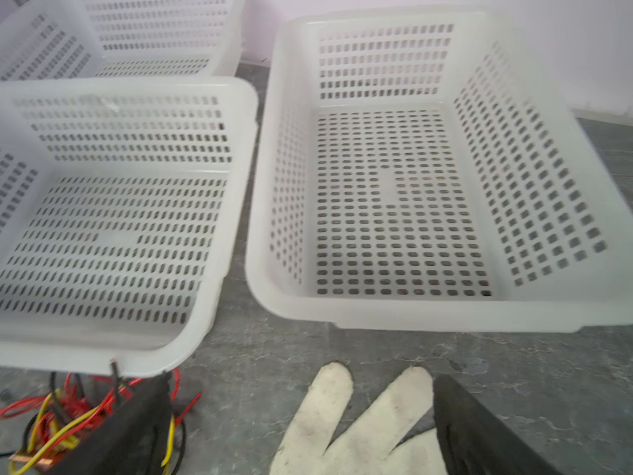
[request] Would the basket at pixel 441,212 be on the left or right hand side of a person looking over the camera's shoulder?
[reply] Right
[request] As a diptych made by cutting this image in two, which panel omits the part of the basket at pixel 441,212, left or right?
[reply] Left
